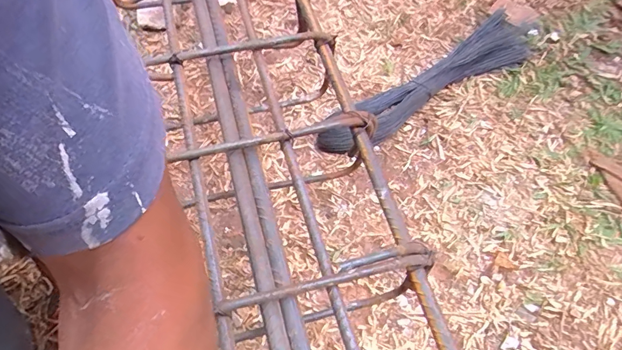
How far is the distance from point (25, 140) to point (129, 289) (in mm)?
69

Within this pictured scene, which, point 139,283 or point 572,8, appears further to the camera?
point 572,8

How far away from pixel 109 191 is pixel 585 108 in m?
0.75

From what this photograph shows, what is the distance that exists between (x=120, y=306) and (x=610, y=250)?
2.009ft

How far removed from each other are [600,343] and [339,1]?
0.69m

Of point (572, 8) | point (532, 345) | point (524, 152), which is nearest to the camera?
point (532, 345)

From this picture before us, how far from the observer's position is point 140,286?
0.17 meters

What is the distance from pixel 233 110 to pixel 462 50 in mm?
505

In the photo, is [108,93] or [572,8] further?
[572,8]

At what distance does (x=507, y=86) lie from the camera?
2.315ft

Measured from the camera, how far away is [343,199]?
0.60 meters

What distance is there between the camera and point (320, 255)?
32.2cm

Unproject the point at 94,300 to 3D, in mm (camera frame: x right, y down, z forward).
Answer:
(-89, 52, 173)

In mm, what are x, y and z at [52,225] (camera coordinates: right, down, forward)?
(-91, 18, 149)

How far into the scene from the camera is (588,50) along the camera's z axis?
0.72 metres

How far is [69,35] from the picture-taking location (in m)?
0.14

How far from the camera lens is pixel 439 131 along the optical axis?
658 mm

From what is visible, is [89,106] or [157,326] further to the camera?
[157,326]

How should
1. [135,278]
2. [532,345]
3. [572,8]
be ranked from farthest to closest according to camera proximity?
[572,8]
[532,345]
[135,278]

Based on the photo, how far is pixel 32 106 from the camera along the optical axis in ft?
0.42

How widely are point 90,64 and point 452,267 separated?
20.10 inches

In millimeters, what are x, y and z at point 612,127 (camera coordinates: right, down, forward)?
(468, -74, 657)

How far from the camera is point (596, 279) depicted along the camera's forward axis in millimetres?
536
